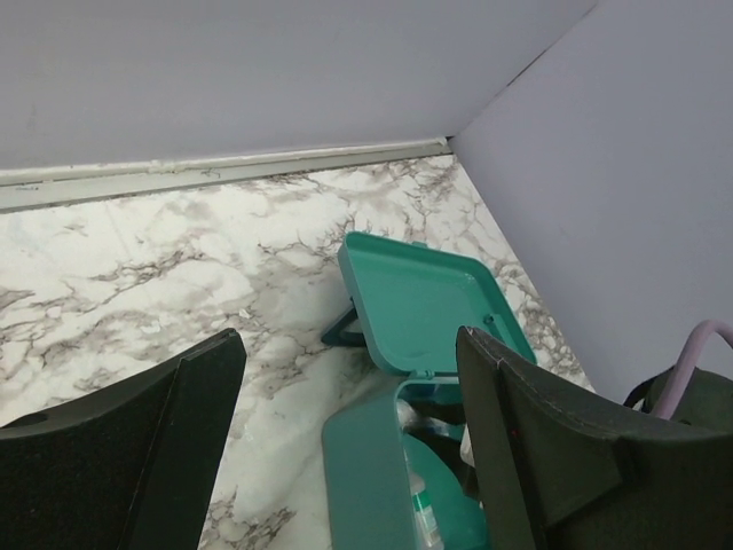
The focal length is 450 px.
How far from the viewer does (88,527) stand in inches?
2.67

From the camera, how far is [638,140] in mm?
651

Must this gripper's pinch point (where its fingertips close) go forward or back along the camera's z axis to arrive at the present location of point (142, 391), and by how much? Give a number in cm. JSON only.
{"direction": "back", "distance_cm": 5.9}

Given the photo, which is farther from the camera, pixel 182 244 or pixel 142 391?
pixel 182 244

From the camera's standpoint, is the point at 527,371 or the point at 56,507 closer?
the point at 56,507

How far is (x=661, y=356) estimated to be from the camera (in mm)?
708

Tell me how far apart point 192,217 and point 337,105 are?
0.732 ft

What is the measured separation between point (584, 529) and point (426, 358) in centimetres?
34.5

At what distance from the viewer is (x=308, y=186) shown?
0.565 m

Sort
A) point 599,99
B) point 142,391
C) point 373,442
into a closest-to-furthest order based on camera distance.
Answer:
point 142,391, point 373,442, point 599,99

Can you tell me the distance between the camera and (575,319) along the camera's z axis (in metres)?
0.787

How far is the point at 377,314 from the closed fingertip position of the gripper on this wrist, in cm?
27.9

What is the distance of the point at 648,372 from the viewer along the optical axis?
0.730m

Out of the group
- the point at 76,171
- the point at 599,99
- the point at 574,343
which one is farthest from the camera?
the point at 574,343

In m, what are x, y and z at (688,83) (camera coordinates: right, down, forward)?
(0.427, -0.265, 0.595)

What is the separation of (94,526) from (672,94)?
768mm

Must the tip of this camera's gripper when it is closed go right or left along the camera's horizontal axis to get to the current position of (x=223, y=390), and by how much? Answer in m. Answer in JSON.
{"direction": "left", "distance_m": 0.035}

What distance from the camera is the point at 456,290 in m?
0.532

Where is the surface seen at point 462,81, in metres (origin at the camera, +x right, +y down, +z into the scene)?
(0.134, -0.293, 0.657)

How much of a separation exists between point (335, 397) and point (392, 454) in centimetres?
13.5

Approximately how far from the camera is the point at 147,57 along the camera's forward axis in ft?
1.120

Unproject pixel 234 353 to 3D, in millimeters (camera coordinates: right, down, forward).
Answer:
(-42, 22, 138)

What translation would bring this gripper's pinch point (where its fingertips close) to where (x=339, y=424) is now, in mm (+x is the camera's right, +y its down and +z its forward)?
(-21, 111, 257)

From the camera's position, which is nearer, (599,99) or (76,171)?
(76,171)

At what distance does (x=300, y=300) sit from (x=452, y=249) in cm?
29.1

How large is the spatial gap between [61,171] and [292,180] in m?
0.240

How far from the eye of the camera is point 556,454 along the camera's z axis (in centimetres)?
7.3
